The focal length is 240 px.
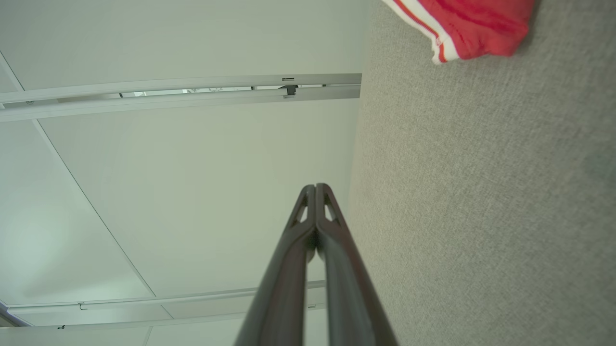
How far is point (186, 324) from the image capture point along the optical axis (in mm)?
1212

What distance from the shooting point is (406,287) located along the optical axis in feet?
0.845

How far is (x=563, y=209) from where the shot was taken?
10.9cm

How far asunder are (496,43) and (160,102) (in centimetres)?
76.3

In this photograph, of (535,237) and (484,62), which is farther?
(484,62)

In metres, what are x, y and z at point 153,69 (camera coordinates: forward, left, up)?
(0.637, 0.413, 0.281)

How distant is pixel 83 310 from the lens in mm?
1099

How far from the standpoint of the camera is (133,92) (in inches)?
25.61

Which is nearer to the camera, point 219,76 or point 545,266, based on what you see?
point 545,266

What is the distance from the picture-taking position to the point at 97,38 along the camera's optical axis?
0.579m

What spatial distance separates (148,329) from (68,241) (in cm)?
62.6

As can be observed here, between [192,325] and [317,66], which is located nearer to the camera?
[317,66]

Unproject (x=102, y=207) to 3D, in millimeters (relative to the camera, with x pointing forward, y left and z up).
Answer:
(815, 708, -122)

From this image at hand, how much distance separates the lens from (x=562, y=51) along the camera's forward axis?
4.03 inches

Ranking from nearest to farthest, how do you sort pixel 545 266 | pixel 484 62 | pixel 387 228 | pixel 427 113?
pixel 545 266
pixel 484 62
pixel 427 113
pixel 387 228

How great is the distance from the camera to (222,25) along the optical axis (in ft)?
1.985

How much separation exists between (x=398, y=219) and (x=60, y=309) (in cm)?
164.2

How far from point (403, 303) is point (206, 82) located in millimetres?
685

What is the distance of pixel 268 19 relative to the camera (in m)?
0.614

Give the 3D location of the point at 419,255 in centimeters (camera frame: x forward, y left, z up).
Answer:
(22.9, -11.1, -8.1)

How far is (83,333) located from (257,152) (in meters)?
1.360

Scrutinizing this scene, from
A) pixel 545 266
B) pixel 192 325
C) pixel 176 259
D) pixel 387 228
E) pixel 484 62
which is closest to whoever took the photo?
pixel 545 266

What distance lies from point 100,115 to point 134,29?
0.264 meters
